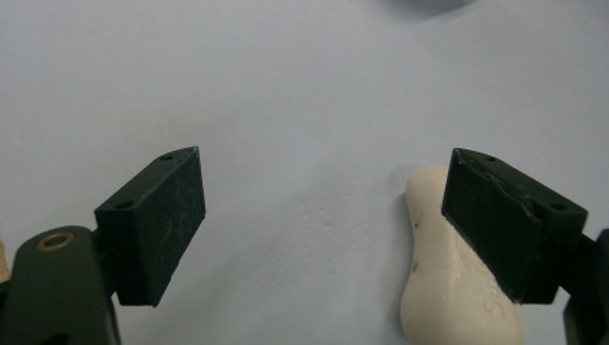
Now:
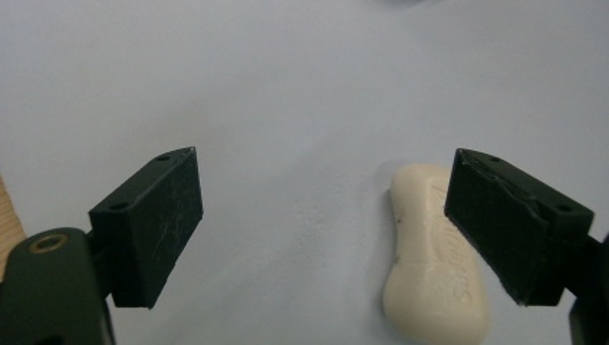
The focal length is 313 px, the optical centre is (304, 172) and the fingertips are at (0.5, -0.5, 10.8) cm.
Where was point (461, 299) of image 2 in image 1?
[493, 312]
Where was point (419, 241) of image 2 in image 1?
[442, 244]
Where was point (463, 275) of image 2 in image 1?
[493, 284]
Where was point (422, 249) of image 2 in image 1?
[446, 253]
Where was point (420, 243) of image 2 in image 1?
[442, 247]
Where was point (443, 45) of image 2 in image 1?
[454, 57]
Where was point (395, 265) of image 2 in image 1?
[414, 272]
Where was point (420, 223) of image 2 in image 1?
[441, 225]
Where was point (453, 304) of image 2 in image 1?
[484, 316]
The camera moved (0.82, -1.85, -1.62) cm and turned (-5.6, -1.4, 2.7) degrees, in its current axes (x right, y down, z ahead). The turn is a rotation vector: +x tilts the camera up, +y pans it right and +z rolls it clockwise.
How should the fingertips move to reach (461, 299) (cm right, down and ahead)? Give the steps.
Same point in image 1: (493, 312)
Lens distortion: small
Without the rotation = (493, 312) rotated by (5.6, 1.4, -2.7) degrees = (502, 270)
Parallax in x = 502 - 461 = 41 px
Pixels from centre = 502 - 304 = 198 px
Depth = (focal length · move right - pixels from centre · move ahead) / parallax = (313 · 0.82 - 198 · (-1.62)) / 41 = (256.66 - (-320.76)) / 41 = 577.42 / 41 = 14.1 cm
Right of the camera = (x - centre x) · depth / focal length = (461 - 304) · 14.1 / 313 = 7.1 cm
Down from the camera = (y - centre y) · depth / focal length = (299 - 172) · 14.1 / 313 = 5.7 cm
Offset = (right, down, depth) - fingertips = (7.1, 5.7, 14.1) - (0.5, -0.5, 10.8) = (6.6, 6.2, 3.3) cm
Would the fingertips close on that exact spot? no
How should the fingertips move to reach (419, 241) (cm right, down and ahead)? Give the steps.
Same point in image 1: (442, 244)
Lens distortion: small
Without the rotation = (442, 244) rotated by (5.6, 1.4, -2.7) degrees = (451, 206)
Parallax in y = 206 - 241 = -35 px
Pixels from centre = 206 - 172 = 34 px
Depth = (focal length · move down - pixels from centre · move ahead) / parallax = (313 · (-1.85) - 34 · (-1.62)) / (-35) = (-579.05 - (-55.08)) / (-35) = -523.97 / (-35) = 15.0 cm
Right of the camera = (x - centre x) · depth / focal length = (419 - 304) · 15.0 / 313 = 5.5 cm
Down from the camera = (y - centre y) · depth / focal length = (241 - 172) · 15.0 / 313 = 3.3 cm
Offset = (right, down, depth) - fingertips = (5.5, 3.3, 15.0) - (0.5, -0.5, 10.8) = (5.0, 3.8, 4.2) cm
Would the fingertips close on that exact spot? no
